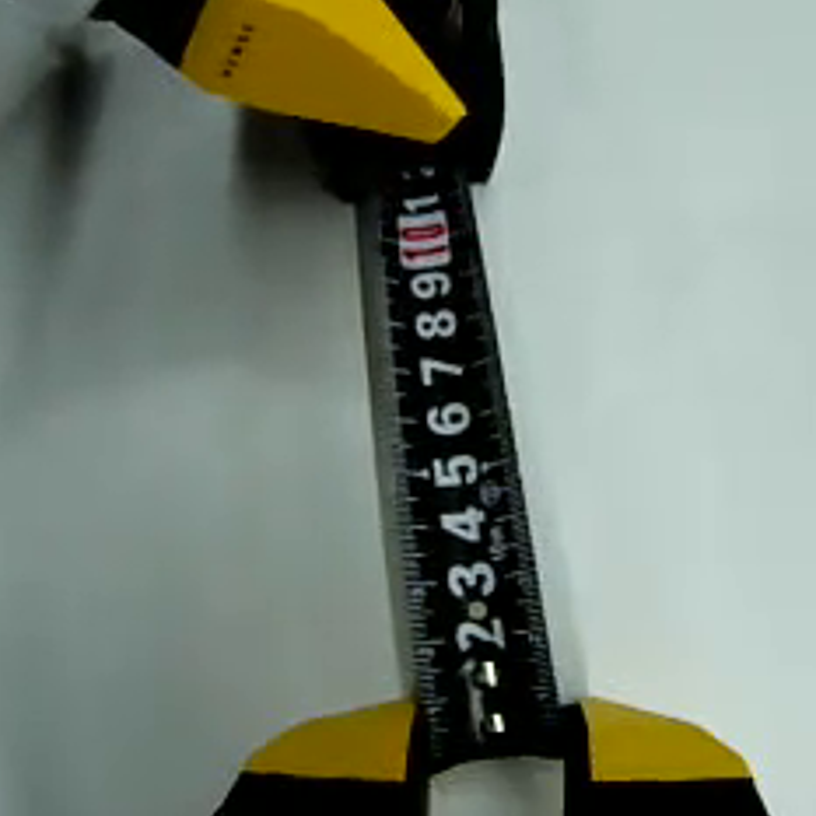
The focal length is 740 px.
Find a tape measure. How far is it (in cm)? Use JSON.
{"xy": [485, 688], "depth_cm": 10.6}
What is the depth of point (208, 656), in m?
0.130
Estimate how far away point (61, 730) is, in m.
0.122
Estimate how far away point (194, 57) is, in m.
0.123
